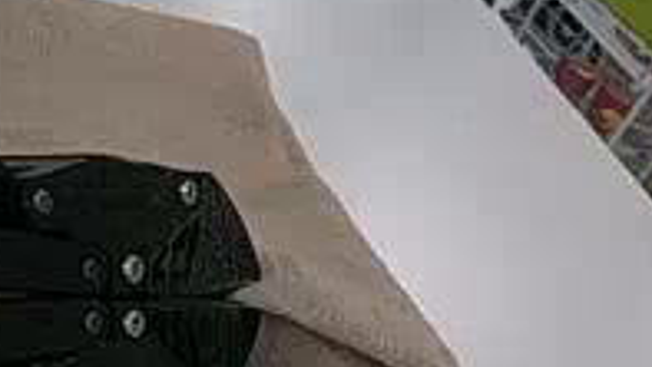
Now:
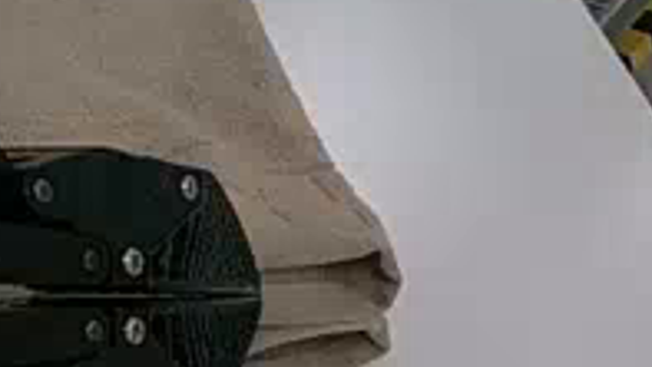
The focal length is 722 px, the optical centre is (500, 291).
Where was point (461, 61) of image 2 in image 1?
[548, 282]
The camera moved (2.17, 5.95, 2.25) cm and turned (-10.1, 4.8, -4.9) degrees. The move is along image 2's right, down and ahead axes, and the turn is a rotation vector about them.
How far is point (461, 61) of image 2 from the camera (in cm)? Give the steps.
Match in image 1: (548, 282)
Lens distortion: small
Corrected for the turn = (548, 282) rotated by (10.1, -4.8, 4.9) degrees = (494, 155)
Parallax in y = 155 − 61 = 94 px
Pixels from centre = 155 − 291 = -136 px
Depth = (focal length × move down − pixels from centre × move ahead) ÷ parallax = (722 × 5.95 − (-136) × 2.25) ÷ 94 = (4295.9 − (-306)) ÷ 94 = 4601.9 ÷ 94 = 49.0 cm
